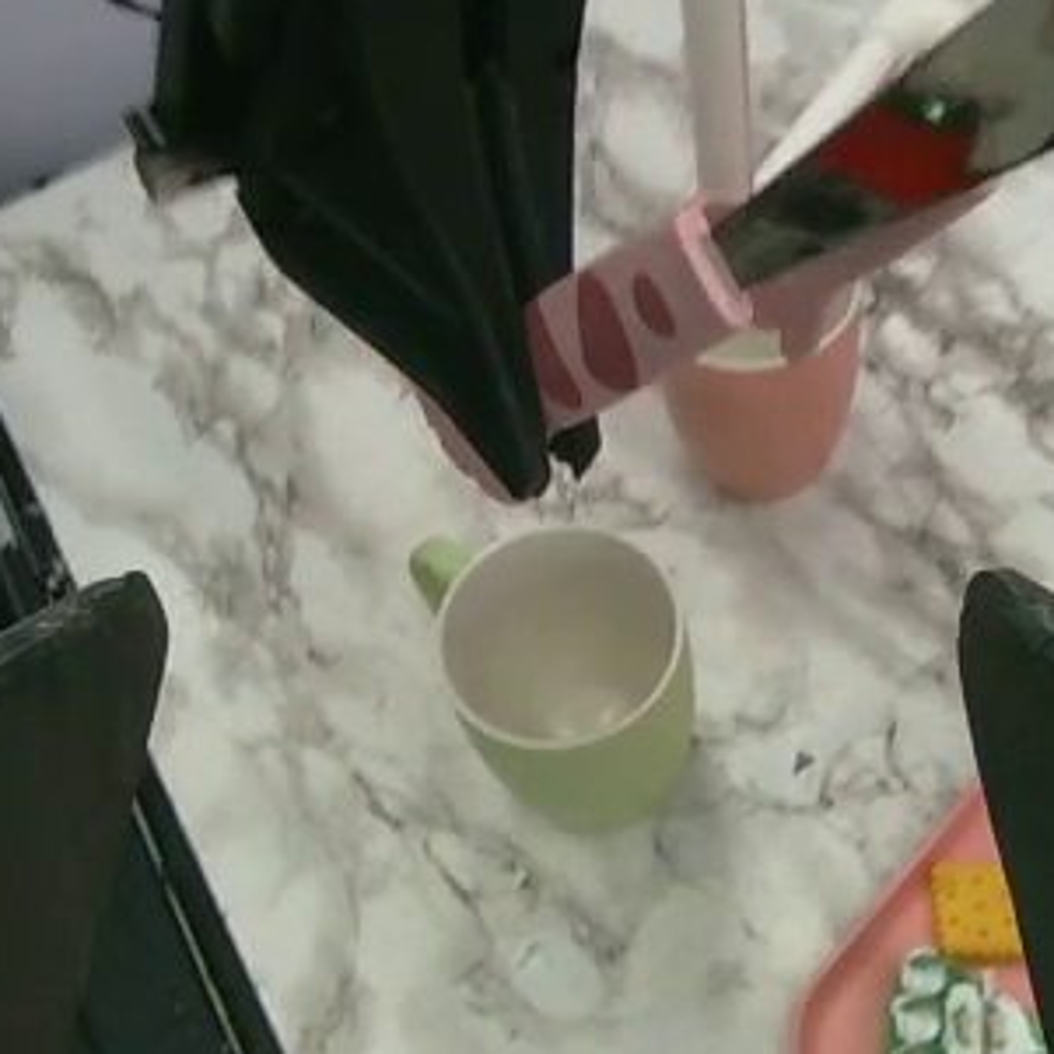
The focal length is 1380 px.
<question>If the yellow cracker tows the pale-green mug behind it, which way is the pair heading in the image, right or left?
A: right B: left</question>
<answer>A</answer>
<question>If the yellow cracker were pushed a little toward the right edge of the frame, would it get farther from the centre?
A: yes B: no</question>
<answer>A</answer>
